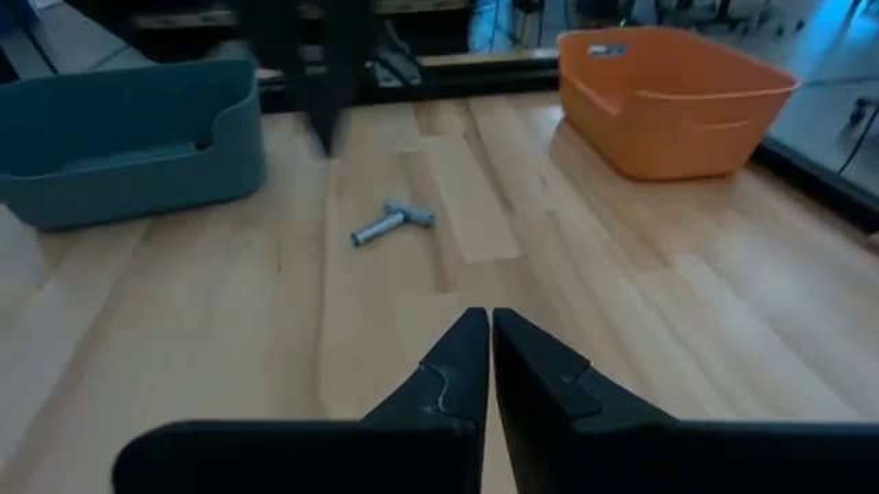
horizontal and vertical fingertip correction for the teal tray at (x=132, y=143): 12in to the left, 0in up
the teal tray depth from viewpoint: 16in
